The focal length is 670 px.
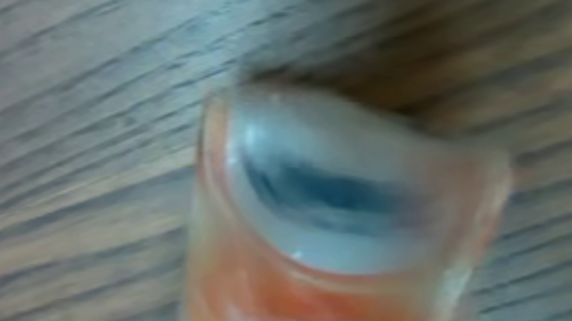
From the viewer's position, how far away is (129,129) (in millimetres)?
141

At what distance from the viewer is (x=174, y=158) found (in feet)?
0.466

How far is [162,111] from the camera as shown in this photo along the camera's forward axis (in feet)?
0.457

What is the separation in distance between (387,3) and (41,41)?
69 mm

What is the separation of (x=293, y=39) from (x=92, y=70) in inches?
1.60

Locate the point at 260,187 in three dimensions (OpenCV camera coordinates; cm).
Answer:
(-0.4, 0.5, 11.6)

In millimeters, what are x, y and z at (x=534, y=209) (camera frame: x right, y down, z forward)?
(54, 11, 138)

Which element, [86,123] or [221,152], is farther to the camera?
[86,123]

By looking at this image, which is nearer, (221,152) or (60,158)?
(221,152)

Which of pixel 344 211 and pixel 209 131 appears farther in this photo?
pixel 209 131

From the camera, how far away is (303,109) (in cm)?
12.2

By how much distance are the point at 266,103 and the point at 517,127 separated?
0.052 metres

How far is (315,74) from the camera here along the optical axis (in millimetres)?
134

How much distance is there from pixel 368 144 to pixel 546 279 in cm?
5.7

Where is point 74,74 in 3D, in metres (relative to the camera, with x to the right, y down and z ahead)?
(-0.042, -0.017, 0.139)

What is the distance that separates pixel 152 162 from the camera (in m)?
0.143

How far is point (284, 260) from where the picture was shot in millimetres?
117

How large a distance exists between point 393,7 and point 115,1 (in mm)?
54

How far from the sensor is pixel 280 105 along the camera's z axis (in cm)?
12.4

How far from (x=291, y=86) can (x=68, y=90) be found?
4.5cm

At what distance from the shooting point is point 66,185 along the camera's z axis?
0.146 metres
